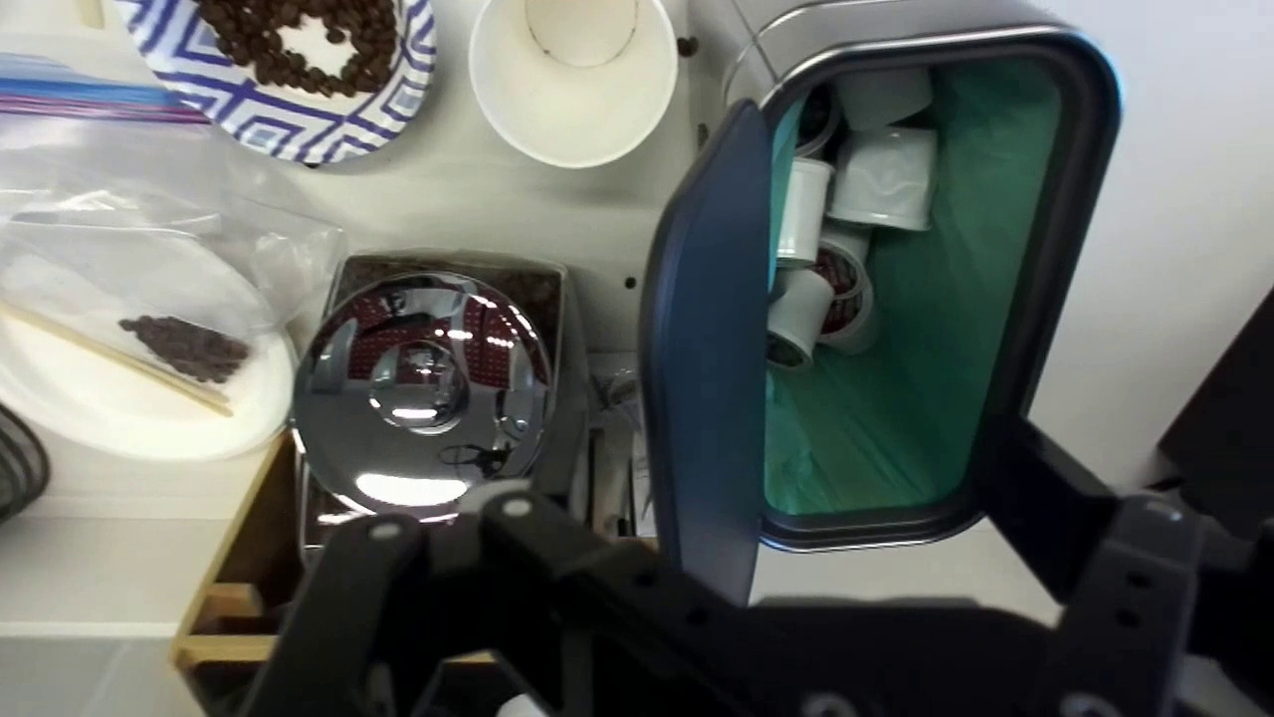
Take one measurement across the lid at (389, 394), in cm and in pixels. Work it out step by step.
True span ≈ 12.3 cm
Opposite edges: (294, 391), (547, 399)
Span in pixels = √((547 − 294)² + (399 − 391)²) = 253 px
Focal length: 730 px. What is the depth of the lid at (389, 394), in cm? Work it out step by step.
Depth = focal length × true span / span in pixels = 730 × 12.3 / 253 = 35.5 cm
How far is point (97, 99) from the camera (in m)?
0.393
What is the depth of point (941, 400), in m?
0.368
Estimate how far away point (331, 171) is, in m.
0.452
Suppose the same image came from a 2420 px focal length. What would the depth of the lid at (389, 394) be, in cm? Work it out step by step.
Depth = focal length × true span / span in pixels = 2420 × 12.3 / 253 = 117.7 cm
